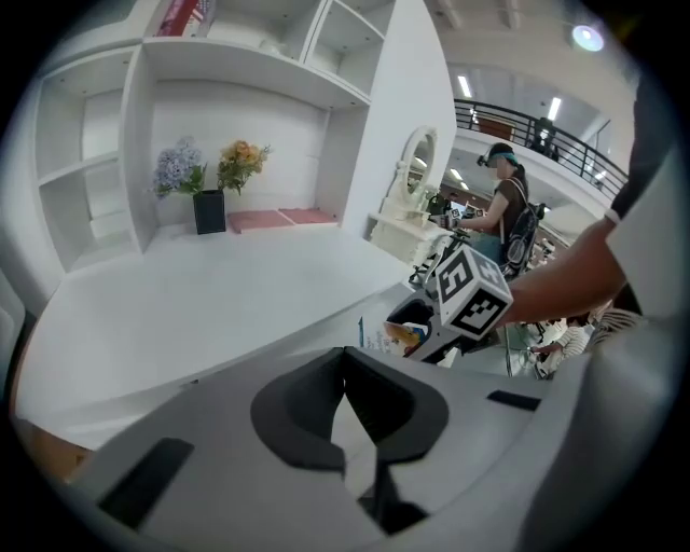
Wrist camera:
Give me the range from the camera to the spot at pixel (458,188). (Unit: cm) 397cm
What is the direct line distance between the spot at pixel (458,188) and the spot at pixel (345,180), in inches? 208in
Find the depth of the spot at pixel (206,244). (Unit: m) 0.36m
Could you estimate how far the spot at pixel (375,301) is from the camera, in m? 0.54m
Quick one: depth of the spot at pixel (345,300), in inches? 12in
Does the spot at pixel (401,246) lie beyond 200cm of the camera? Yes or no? no
